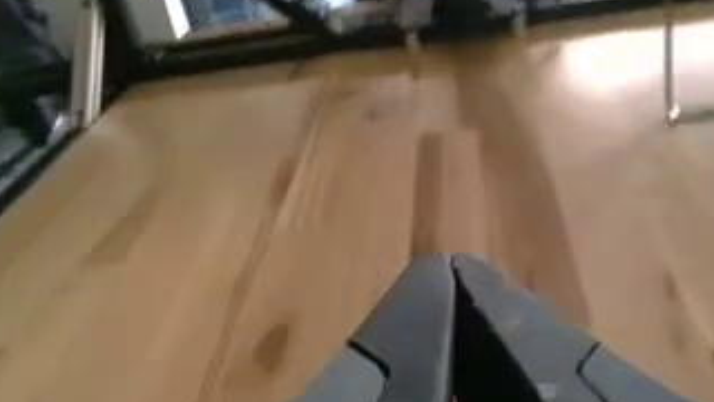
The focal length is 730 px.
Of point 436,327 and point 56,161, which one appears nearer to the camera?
point 436,327

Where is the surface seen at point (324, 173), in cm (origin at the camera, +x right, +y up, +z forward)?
(-2.2, 2.1, 51.8)

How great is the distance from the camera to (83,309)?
0.428 m

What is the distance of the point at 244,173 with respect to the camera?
544 mm

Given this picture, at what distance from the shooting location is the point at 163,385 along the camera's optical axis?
1.167 feet

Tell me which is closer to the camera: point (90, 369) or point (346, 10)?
point (90, 369)

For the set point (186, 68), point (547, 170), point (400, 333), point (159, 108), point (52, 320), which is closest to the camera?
point (400, 333)

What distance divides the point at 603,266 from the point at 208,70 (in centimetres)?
53.4

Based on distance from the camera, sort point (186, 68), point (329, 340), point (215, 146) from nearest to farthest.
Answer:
1. point (329, 340)
2. point (215, 146)
3. point (186, 68)

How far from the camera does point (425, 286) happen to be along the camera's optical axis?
9.2cm

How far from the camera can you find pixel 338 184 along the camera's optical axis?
49.7cm

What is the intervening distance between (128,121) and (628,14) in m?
0.492

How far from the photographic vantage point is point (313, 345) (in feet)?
1.178

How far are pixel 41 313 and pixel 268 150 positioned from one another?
206 millimetres

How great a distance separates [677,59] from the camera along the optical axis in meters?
0.571

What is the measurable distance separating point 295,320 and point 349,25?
43.7 centimetres

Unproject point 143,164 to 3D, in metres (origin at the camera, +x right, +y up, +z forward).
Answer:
(-0.172, 0.031, 0.593)

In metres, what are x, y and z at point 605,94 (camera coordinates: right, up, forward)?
(0.190, 0.081, 0.539)

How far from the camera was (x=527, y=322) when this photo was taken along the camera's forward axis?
8.1 cm

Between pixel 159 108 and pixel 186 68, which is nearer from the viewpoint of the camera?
pixel 159 108

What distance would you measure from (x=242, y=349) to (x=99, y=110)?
0.443m

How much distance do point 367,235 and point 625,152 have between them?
0.581 feet

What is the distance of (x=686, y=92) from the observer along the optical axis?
0.516 metres
